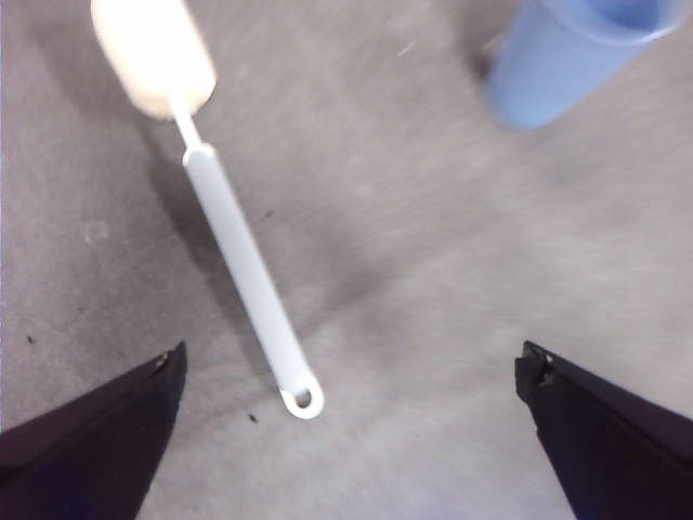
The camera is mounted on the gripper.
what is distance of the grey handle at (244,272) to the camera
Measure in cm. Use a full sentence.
The distance between the lens and the grey handle at (244,272) is 25 cm.
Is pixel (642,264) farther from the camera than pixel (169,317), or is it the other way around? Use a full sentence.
In this photo, of pixel (642,264) and pixel (169,317), the more distant one is pixel (642,264).
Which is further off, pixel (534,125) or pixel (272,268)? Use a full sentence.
Comparing pixel (534,125) with pixel (272,268), the object at greater depth is pixel (534,125).
